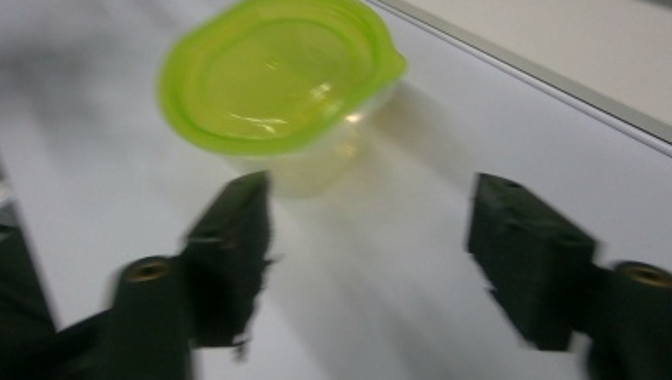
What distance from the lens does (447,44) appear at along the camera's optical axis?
24.3 cm

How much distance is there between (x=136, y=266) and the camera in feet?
0.24

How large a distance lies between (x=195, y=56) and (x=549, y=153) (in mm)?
182

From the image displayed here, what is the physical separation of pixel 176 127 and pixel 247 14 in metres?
0.08

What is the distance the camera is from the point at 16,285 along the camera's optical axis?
0.20 metres

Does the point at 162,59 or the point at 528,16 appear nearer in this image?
the point at 528,16

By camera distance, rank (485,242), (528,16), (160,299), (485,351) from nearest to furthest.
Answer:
1. (160,299)
2. (485,242)
3. (485,351)
4. (528,16)

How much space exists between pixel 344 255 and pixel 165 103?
105 millimetres

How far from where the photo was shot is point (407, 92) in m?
0.23

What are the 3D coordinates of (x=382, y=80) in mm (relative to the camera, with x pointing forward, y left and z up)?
(148, -18, 43)

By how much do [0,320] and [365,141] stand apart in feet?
0.68

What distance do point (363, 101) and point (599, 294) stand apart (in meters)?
0.10

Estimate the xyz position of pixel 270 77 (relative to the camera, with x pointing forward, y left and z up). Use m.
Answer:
(0.175, 0.031, 0.053)

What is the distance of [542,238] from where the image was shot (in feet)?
0.23

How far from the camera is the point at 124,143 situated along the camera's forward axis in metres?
0.24

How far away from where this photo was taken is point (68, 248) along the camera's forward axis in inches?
8.04

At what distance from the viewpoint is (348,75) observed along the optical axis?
159 millimetres

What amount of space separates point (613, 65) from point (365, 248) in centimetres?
16.2

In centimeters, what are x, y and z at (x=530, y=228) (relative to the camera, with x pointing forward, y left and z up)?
(7.3, -3.7, -0.7)

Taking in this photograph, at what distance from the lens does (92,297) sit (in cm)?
18.7

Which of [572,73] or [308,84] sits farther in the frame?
[572,73]

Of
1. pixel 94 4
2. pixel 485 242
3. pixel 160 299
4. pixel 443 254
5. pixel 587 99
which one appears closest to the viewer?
pixel 160 299

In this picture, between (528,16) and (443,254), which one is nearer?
(443,254)
